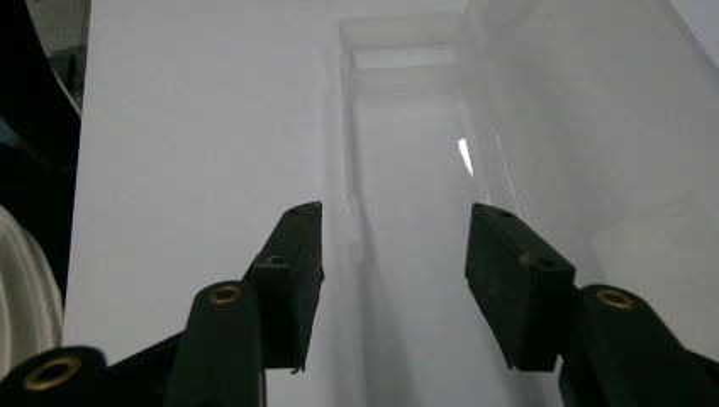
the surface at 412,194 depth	18.0 centimeters
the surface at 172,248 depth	17.0 centimeters
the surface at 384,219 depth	17.4 centimeters
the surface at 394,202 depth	17.8 centimeters
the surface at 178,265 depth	16.6 centimeters
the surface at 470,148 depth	19.2 centimeters
